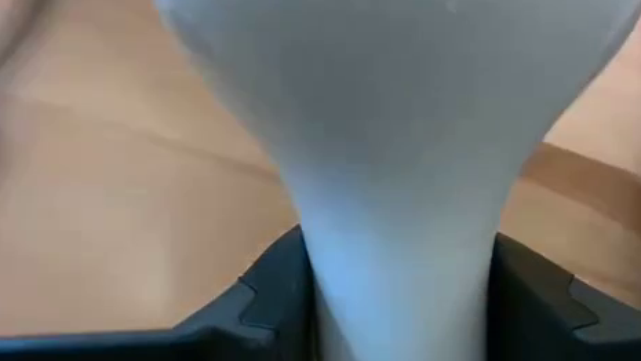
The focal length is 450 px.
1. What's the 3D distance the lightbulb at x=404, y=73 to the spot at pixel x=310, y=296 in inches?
1.6 inches
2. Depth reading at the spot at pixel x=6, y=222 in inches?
6.8 inches
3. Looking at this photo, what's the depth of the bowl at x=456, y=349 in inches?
I don't see a bowl.
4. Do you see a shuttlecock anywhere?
No
